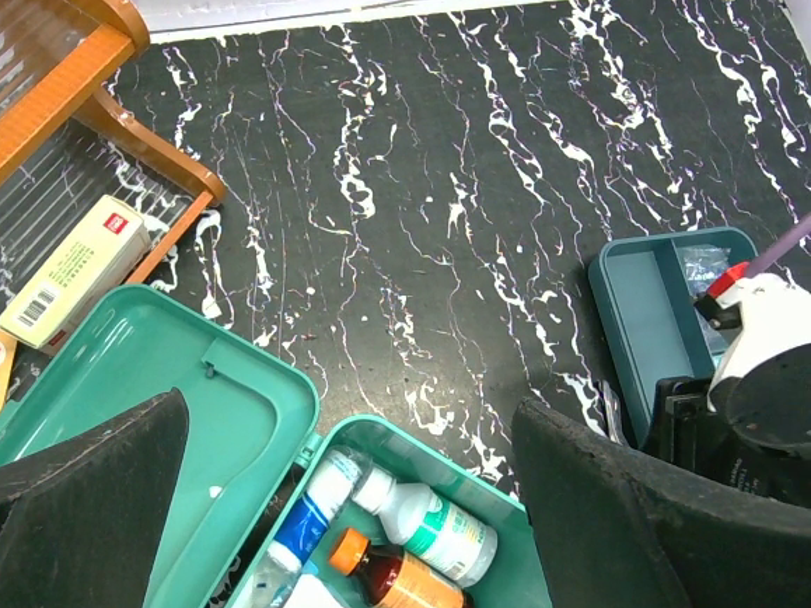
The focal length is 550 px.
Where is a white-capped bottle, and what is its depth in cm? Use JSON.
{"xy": [420, 520], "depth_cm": 36.5}
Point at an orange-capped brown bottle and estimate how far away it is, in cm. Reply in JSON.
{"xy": [401, 587], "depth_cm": 35.2}
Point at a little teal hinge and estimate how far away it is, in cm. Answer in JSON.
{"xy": [311, 447], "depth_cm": 29.0}
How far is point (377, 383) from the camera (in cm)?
43.3
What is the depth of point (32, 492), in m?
0.081
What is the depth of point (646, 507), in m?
0.081
